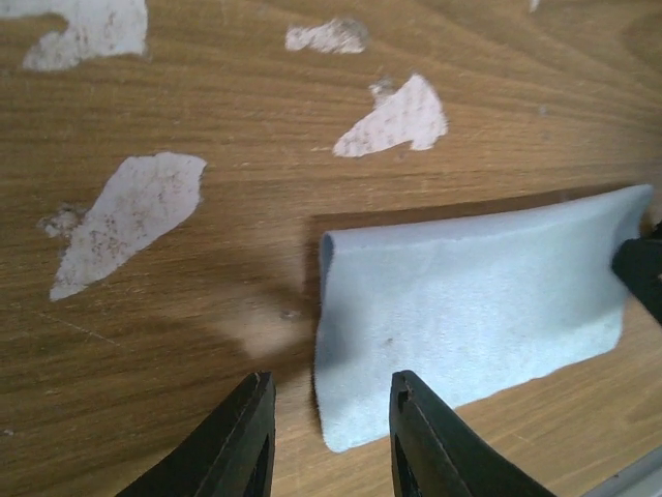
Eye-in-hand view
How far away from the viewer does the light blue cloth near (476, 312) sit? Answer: 12.7 centimetres.
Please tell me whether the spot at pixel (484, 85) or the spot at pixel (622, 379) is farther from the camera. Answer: The spot at pixel (622, 379).
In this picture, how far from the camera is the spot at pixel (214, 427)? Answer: 6.9 centimetres.
